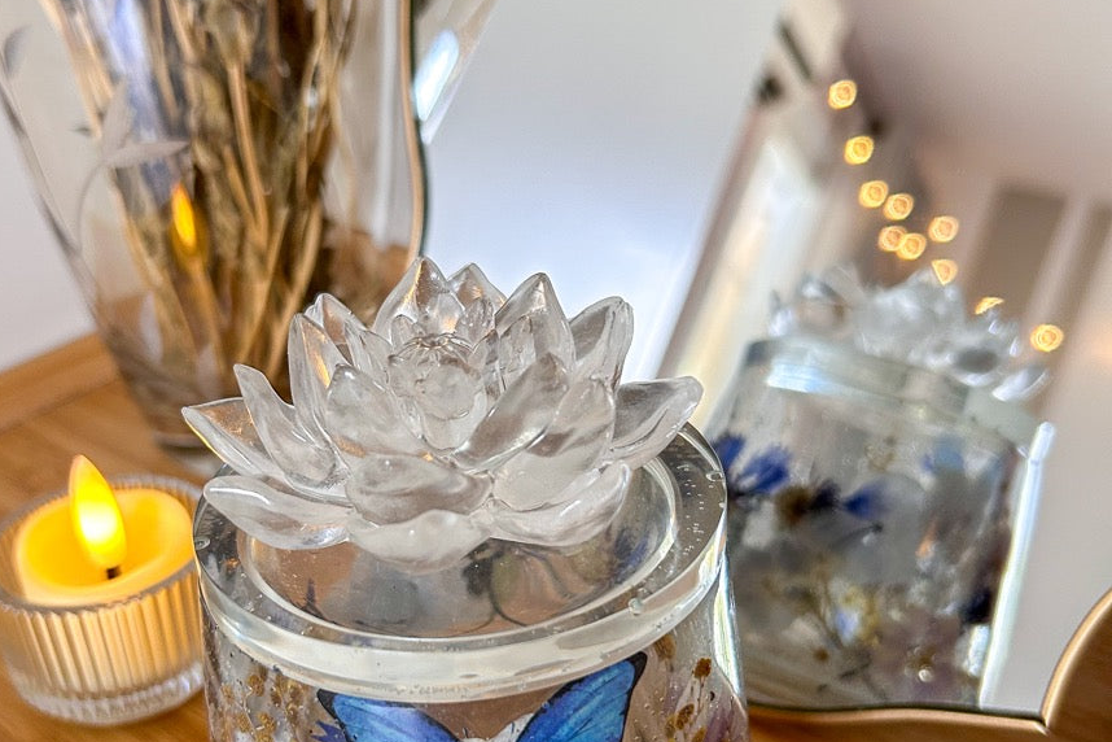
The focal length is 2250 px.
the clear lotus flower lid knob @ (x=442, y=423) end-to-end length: 7.7 centimetres.
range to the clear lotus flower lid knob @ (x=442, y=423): 35.3 centimetres.
